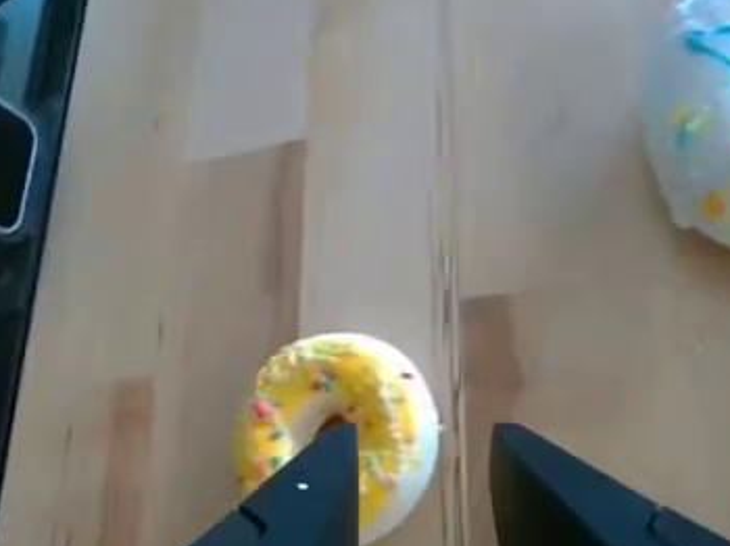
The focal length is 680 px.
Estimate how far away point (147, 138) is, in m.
0.232
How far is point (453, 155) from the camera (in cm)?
18.8
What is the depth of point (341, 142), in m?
0.203
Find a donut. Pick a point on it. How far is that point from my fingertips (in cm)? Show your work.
Where the fingertips would meet: at (434, 449), depth ≈ 10.9 cm
Donut: at (338, 380), depth ≈ 15.6 cm
Forward = object depth - fingertip depth = 15.6 - 10.9 = 4.7 cm
Right of the fingertips ≈ -1.7 cm
Down from the fingertips ≈ -0.8 cm
Distance = sqrt(forward^2 + right^2 + down^2) = sqrt(4.7^2 + (-1.7)^2 + (-0.8)^2) = 5.1 cm
